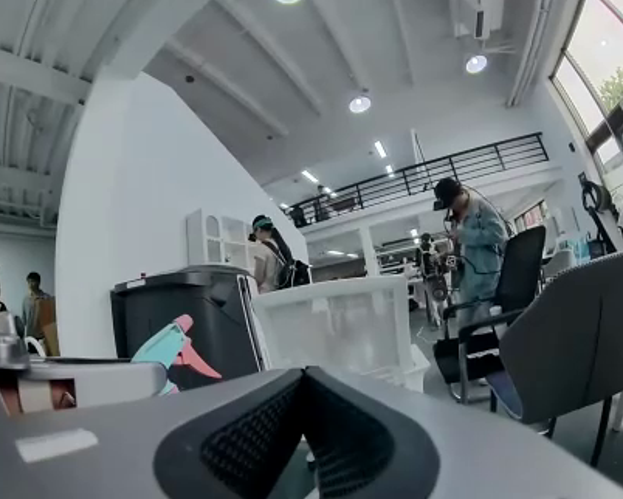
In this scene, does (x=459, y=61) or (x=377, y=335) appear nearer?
(x=377, y=335)

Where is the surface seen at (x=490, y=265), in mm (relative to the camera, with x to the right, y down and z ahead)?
(1079, 93, 1219)

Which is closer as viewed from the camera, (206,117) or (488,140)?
(488,140)

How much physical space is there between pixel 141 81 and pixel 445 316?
376.7 cm

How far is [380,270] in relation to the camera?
223.78 inches

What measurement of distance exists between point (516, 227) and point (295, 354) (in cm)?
674.7

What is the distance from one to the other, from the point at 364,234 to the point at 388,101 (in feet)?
10.990

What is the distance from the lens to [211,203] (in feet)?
9.229

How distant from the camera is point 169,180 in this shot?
2271 millimetres

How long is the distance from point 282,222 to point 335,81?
3.775m

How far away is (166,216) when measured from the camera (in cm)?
216.1

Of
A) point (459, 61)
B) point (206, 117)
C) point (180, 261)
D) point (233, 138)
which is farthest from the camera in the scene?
point (233, 138)

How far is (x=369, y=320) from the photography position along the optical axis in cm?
62.5

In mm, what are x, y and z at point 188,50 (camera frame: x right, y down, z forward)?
(-2464, -4081, 3575)

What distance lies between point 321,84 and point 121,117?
5289 mm

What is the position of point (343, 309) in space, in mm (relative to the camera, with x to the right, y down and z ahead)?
(86, 161, 617)

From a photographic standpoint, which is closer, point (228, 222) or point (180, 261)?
point (180, 261)

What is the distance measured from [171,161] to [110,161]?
1.543m

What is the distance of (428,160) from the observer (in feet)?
16.007

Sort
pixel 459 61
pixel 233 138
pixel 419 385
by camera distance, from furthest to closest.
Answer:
pixel 233 138, pixel 459 61, pixel 419 385

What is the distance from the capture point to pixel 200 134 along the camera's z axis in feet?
9.447

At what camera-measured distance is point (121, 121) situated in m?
1.055

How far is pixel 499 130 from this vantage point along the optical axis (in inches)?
159.94
